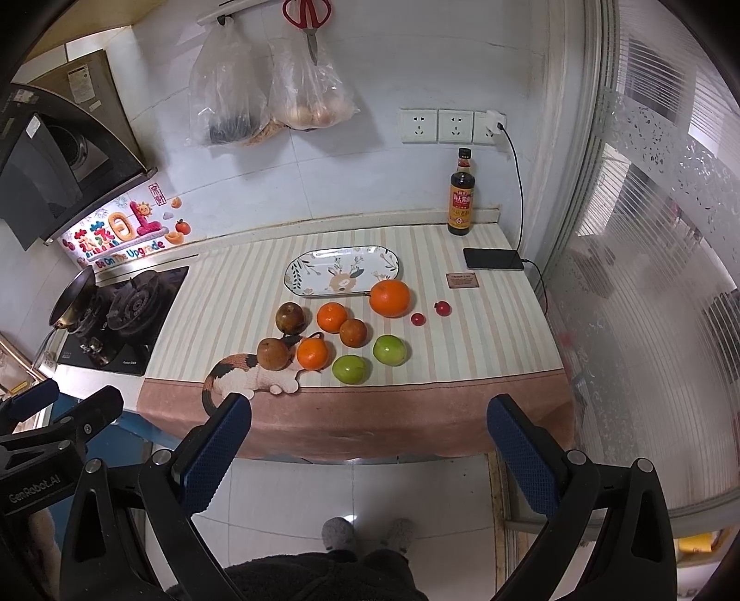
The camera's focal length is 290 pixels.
which direction does the empty oval patterned plate at (342, 271) need to be dragged to reach the small card, right or left? right
For a robot that picked up the charging phone, which way would it carry it to reach the empty oval patterned plate at (342, 271), left or right in the frame? left
In terms of the image's left and right, which way does the empty oval patterned plate at (342, 271) go to reach the sauce bottle? right
